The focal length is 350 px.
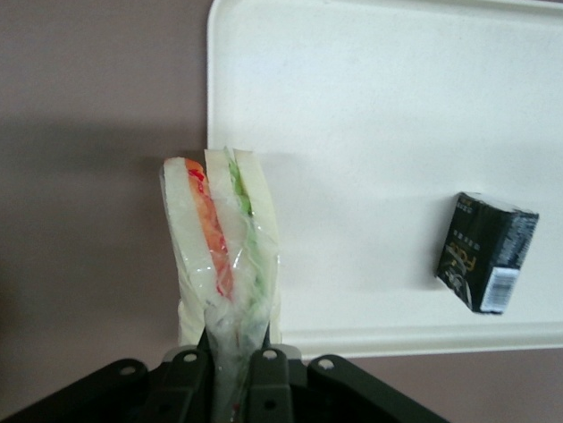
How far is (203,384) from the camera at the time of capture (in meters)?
0.10

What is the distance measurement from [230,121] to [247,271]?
0.12 metres

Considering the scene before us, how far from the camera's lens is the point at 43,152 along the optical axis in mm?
223

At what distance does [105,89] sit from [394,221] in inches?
8.61

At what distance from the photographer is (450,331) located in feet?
0.99

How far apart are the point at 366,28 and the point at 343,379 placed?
0.690 ft

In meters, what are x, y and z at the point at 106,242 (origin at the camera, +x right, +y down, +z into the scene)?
(-0.123, 0.022, 0.244)

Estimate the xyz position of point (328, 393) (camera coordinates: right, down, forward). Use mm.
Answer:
(14, 54, 101)

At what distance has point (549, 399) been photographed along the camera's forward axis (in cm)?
33.7

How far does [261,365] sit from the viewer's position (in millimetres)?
111

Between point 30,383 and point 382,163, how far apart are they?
316mm

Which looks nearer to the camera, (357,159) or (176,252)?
(176,252)

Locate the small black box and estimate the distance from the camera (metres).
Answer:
(485, 251), 0.225 metres

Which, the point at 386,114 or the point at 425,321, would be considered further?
the point at 425,321

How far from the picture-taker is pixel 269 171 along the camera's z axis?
242 millimetres

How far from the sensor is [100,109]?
0.22 meters

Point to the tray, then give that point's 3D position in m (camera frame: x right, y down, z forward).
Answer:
(372, 114), at (0.063, -0.067, 0.239)

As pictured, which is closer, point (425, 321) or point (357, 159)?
point (357, 159)

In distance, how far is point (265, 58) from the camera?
22.1 centimetres
